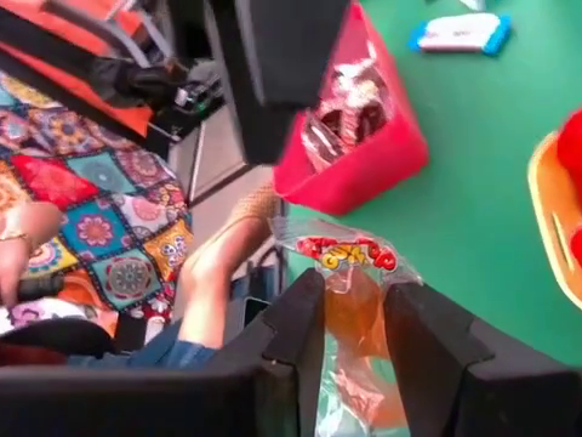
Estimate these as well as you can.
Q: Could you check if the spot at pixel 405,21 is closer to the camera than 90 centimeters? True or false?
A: True
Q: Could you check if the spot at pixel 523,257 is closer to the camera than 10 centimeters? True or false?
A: False
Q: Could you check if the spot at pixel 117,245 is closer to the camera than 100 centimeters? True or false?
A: False
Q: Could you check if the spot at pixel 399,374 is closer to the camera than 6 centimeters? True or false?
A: False
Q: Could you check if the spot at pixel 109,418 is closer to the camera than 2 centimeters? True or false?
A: False
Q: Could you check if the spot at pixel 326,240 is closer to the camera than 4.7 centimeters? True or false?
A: False
